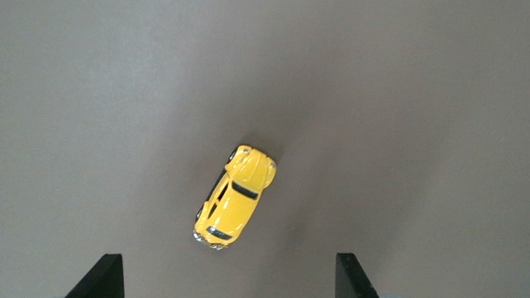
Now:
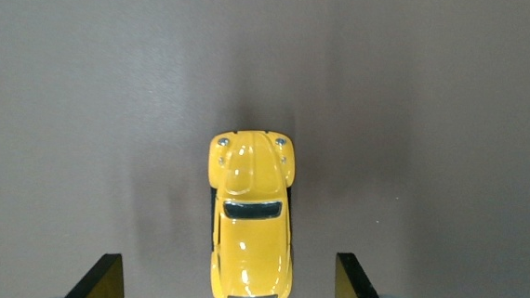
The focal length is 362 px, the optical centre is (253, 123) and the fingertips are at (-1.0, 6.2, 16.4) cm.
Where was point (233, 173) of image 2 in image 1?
[243, 168]
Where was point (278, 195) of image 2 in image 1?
[258, 190]
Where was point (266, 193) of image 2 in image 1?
[254, 186]
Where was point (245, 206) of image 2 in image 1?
[241, 187]
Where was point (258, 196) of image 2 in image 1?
[249, 185]
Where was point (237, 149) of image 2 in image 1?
[250, 158]
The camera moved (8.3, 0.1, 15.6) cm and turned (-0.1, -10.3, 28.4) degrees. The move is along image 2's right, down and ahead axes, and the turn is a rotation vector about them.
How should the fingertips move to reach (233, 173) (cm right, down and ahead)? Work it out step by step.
Match in image 1: (243, 168)
Lens distortion: small
Without the rotation = (243, 168) rotated by (0.1, 10.3, -28.4) degrees = (329, 151)
Parallax in x = 329 - 233 = 96 px
Pixels from centre = 329 - 253 = 76 px
Depth = (focal length · move right - pixels from centre · move ahead) / parallax = (362 · 8.3 - 76 · 15.6) / 96 = (3004.6 - 1185.6) / 96 = 1819 / 96 = 18.9 cm
Right of the camera = (x - centre x) · depth / focal length = (233 - 253) · 18.9 / 362 = -1.0 cm
Down from the camera = (y - centre y) · depth / focal length = (173 - 123) · 18.9 / 362 = 2.6 cm
Offset = (right, down, depth) - fingertips = (-1.0, 2.6, 18.9) - (-1.0, 6.2, 16.4) = (0.0, -3.6, 2.5) cm
Between the fingers? no
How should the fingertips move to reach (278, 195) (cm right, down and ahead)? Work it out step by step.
Match in image 1: (258, 190)
Lens distortion: small
Without the rotation = (258, 190) rotated by (0.1, 10.3, -28.4) degrees = (354, 164)
Parallax in x = 354 - 278 = 76 px
Pixels from centre = 354 - 253 = 101 px
Depth = (focal length · move right - pixels from centre · move ahead) / parallax = (362 · 8.3 - 101 · 15.6) / 76 = (3004.6 - 1575.6) / 76 = 1429 / 76 = 18.8 cm
Right of the camera = (x - centre x) · depth / focal length = (278 - 253) · 18.8 / 362 = 1.3 cm
Down from the camera = (y - centre y) · depth / focal length = (195 - 123) · 18.8 / 362 = 3.7 cm
Offset = (right, down, depth) - fingertips = (1.3, 3.7, 18.8) - (-1.0, 6.2, 16.4) = (2.3, -2.5, 2.4) cm
Between the fingers? no
